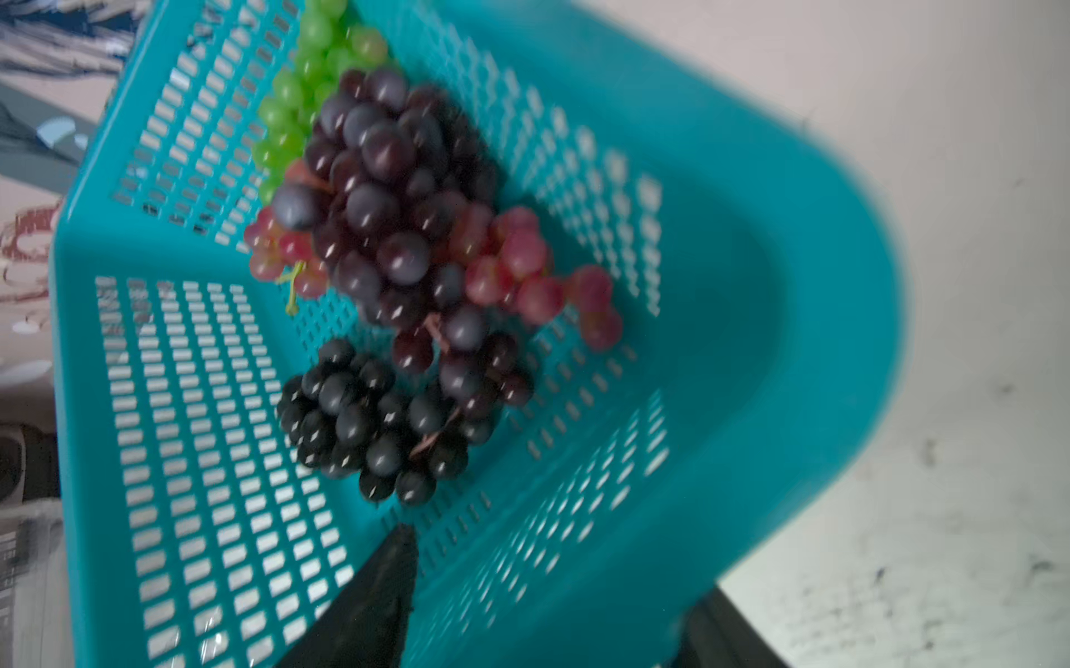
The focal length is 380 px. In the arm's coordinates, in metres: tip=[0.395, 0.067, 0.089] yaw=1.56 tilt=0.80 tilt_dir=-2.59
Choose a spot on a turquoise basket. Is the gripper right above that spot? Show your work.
Turquoise basket: at (161, 427)
Spot straight below the gripper: (618, 489)
Gap right in the image ≈ -0.225 m
Gap up in the image ≈ 0.020 m
Image right, in the arm's axes = (cos(yaw), sin(yaw)) = (cos(1.56), sin(1.56)) = (0.011, 1.000)
Image up, in the arm's axes = (-sin(yaw), cos(yaw)) = (-1.000, 0.011)
Move = gap right × image right + gap up × image up = -0.225 × (0.011, 1.000) + 0.020 × (-1.000, 0.011) = (-0.022, -0.225) m
Goal = tip + move = (0.395, 0.067) + (-0.022, -0.225) = (0.373, -0.158) m
Length of the move = √((-0.022)² + (-0.225)²) = 0.226 m
Lined up (within 0.02 m)? 0.226 ≥ 0.02, so no
